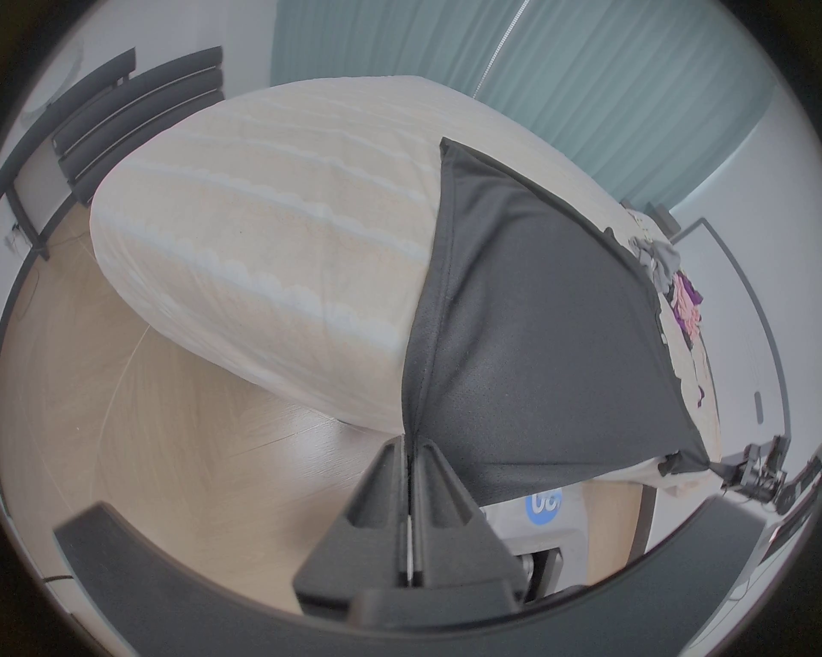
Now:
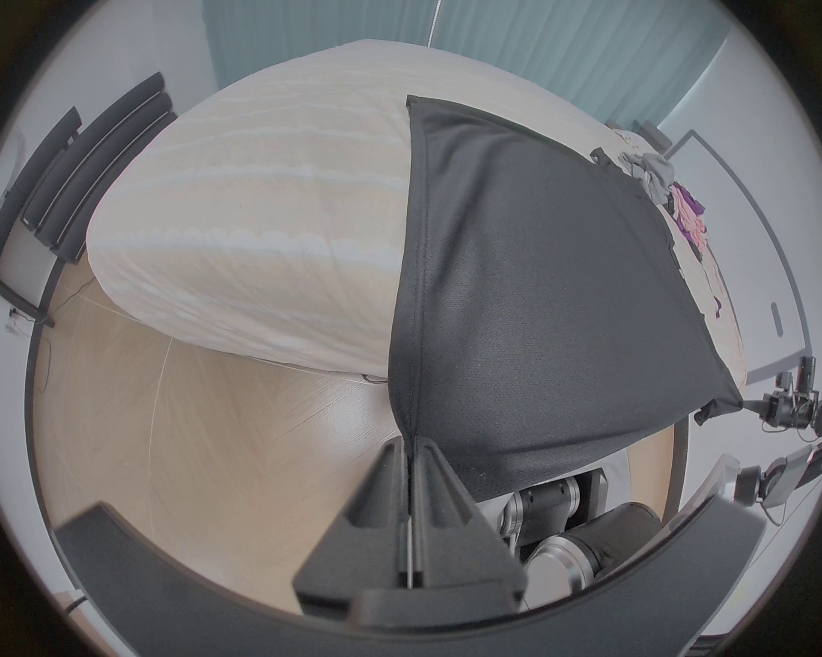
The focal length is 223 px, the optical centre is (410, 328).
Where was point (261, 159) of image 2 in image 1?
[277, 182]
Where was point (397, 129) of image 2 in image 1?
[423, 183]
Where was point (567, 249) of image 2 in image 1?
[566, 345]
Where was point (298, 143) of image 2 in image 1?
[319, 175]
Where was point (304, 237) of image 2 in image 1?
[299, 289]
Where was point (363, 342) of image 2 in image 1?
[339, 399]
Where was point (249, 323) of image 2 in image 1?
[227, 348]
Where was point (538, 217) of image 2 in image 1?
[544, 308]
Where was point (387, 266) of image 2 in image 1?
[379, 343]
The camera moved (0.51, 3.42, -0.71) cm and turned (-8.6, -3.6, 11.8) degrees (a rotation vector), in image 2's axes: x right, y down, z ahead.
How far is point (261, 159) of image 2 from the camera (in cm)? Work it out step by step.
Match in image 1: (277, 182)
Lens distortion: too large to triangulate
Depth by eye ≈ 15.9 cm
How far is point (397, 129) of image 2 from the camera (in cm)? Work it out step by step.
Match in image 1: (423, 183)
Lens distortion: too large to triangulate
Depth by eye ≈ 20.5 cm
